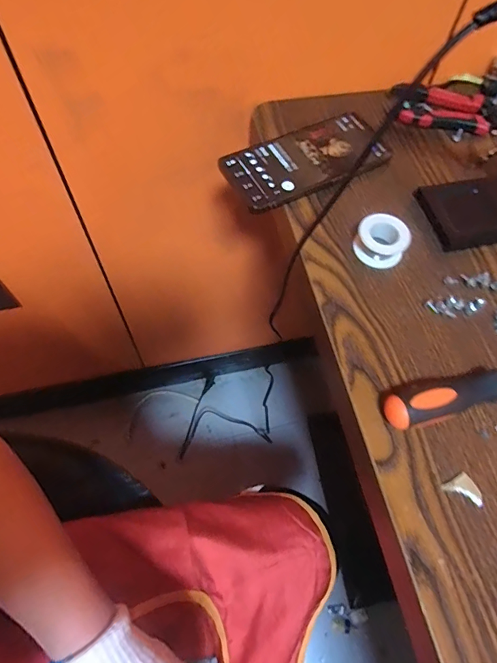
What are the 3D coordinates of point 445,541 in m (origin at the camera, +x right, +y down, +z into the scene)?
(0.127, 0.136, 0.273)

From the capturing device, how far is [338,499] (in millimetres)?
946

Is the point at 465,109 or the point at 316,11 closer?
the point at 316,11

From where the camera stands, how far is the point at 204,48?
41.6cm

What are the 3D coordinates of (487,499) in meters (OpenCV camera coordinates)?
(0.162, 0.114, 0.287)

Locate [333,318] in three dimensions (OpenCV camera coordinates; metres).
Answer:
(0.069, -0.011, 0.345)

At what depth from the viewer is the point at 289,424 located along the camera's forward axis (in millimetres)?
1044

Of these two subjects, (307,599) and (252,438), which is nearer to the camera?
(307,599)

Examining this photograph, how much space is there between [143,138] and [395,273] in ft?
1.11

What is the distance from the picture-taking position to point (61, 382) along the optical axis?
959 mm

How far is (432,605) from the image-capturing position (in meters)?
0.26

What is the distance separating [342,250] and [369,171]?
0.327ft

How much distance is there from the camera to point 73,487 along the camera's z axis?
0.46 meters

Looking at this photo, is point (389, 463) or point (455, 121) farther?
point (455, 121)

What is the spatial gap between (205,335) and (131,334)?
161mm

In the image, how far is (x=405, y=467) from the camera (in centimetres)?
29.3

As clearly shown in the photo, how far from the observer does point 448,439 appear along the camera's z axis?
0.994ft

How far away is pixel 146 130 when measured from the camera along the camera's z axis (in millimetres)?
494

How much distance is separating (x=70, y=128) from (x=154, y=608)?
1.718ft

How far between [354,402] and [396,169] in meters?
0.25

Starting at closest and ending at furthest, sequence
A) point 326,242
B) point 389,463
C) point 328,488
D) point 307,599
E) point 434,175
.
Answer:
point 389,463
point 326,242
point 434,175
point 307,599
point 328,488

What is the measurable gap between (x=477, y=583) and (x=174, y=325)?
2.374 ft

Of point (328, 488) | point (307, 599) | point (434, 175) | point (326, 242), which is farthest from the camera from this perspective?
point (328, 488)
